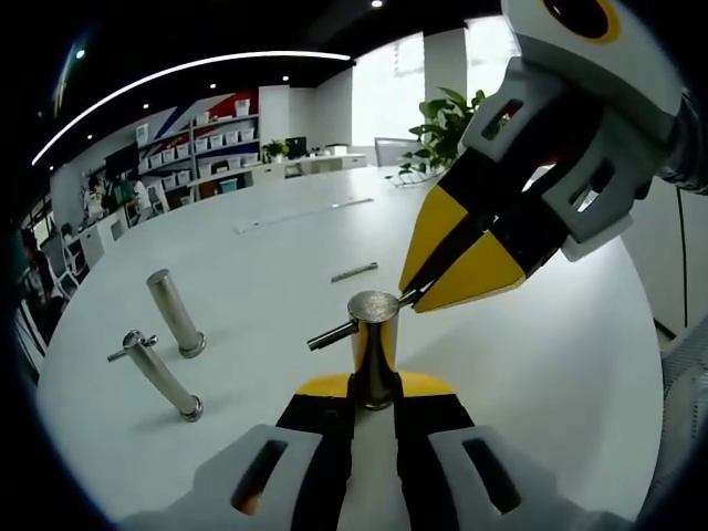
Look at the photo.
Q: So how far away from us is the spot at (220, 278) in this picture? Give it in meters.
A: It's 0.226 meters away.
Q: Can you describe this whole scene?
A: Two grippers with yellow tips are working on a shiny metal post above a white table, one holding the post and the other at a thin rod near its top. Two more metal posts stand on the left, and a loose thin rod lies on the table. Behind them is a bright room with shelves of containers, green plants and windows.
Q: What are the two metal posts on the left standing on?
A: The white table.
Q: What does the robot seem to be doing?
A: It seems to be fitting a thin metal rod through the top of a metal post, or pulling it out, using two grippers.
Q: Find which of the spot at (412, 115) and the upright metal pin at pixel (375, 333) lies farther from the camera.
A: The spot at (412, 115).
